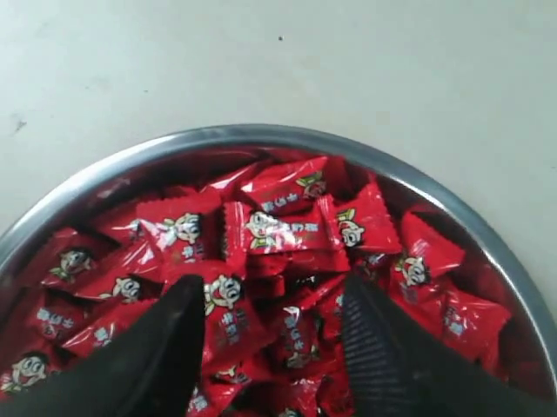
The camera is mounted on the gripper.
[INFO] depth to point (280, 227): 6 inches.
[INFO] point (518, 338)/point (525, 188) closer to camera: Point (518, 338).
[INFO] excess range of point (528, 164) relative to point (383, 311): 4 inches.
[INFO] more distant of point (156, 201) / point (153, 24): Point (153, 24).
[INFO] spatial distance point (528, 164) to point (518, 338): 3 inches.
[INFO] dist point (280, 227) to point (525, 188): 5 inches.
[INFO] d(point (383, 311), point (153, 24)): 7 inches.
